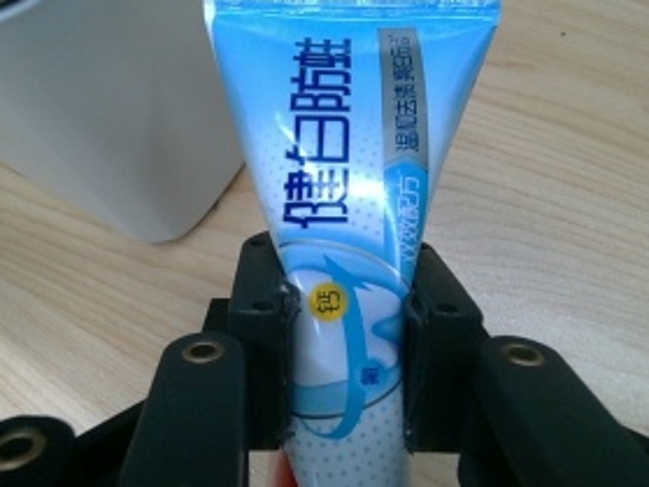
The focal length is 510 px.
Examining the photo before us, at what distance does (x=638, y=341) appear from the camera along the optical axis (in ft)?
0.56

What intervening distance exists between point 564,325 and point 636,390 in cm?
2.8

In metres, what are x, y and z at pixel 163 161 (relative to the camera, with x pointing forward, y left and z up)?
(0.151, 0.049, 0.025)

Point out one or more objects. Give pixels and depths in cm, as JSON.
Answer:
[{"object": "white oval container", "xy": [54, 92], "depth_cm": 10.6}]

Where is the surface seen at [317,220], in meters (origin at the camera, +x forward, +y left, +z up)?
(0.086, 0.001, 0.004)

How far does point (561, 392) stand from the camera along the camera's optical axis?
6.6 cm

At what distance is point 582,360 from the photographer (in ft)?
0.55

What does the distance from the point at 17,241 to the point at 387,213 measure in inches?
6.70

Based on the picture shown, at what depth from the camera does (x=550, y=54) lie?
0.716ft

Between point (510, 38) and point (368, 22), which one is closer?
point (368, 22)

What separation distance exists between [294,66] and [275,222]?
0.03 metres

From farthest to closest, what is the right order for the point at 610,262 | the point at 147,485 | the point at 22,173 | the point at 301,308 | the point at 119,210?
the point at 22,173
the point at 610,262
the point at 119,210
the point at 301,308
the point at 147,485

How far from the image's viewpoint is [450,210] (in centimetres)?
19.1

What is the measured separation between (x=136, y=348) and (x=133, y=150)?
0.244 ft

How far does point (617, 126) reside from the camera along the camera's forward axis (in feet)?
0.67

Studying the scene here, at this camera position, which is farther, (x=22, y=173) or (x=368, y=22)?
(x=22, y=173)

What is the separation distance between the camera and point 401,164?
0.09 m

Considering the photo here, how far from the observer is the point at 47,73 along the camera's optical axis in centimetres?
10.1
